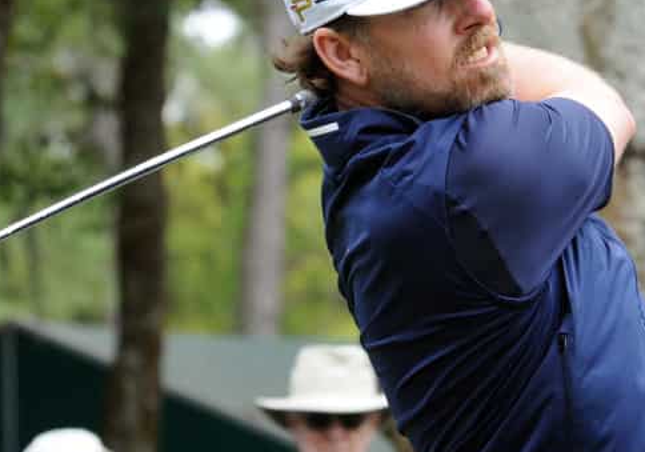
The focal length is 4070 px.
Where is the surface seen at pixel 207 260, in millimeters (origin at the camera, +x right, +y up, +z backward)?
(-1741, -523, -61474)

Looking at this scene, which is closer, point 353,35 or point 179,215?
point 353,35

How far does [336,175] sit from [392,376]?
0.37 meters

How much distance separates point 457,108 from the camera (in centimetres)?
627

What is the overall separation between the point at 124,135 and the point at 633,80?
1520cm

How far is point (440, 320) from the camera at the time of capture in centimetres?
621

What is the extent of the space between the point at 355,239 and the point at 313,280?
189 feet

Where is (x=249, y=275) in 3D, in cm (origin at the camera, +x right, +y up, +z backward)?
(-86, -58, -4816)

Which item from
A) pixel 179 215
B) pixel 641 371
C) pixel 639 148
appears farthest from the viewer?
pixel 179 215

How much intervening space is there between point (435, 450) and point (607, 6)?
213 inches

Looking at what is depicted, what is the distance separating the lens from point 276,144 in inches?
1889

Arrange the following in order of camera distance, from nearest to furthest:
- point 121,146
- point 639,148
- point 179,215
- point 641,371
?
1. point 641,371
2. point 639,148
3. point 121,146
4. point 179,215

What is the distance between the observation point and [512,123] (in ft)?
19.8

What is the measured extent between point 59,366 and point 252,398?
7.65ft

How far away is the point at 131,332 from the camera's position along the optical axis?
26535mm

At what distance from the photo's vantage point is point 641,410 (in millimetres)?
6245

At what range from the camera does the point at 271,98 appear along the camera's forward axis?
45.4 meters

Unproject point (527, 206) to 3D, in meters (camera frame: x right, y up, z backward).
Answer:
(0.30, 0.03, -5.96)

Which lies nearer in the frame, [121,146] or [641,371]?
[641,371]

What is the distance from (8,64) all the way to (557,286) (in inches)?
942

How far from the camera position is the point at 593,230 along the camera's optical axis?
657 centimetres

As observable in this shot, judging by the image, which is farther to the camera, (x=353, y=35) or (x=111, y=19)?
(x=111, y=19)

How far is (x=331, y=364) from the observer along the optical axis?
484 inches
